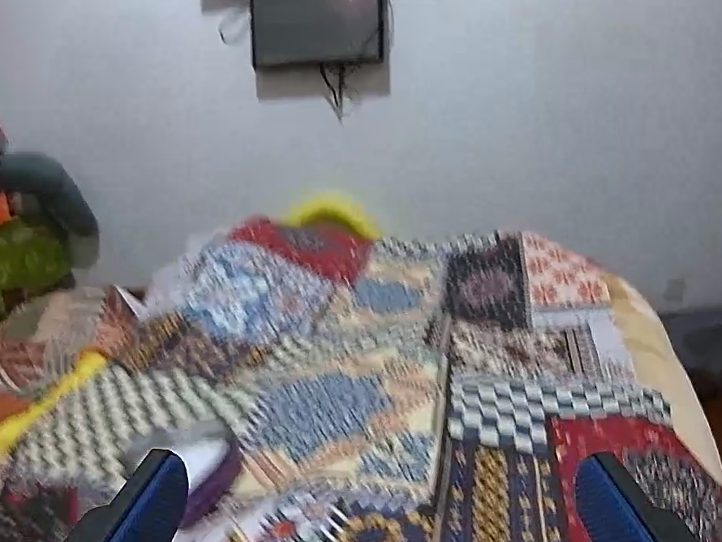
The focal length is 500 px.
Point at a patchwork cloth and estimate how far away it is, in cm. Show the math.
Location: (336, 256)
Endpoints: (248, 220), (362, 265)
Span in pixels = sqrt((362 - 248)**2 + (265 - 220)**2) = 123 px
Physical span ~ 23.2 cm
Depth = focal length * physical span / span in pixels = 500 * 23.2 / 123 = 94.3 cm
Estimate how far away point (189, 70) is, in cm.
139.1
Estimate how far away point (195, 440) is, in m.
0.40
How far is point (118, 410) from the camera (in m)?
0.45
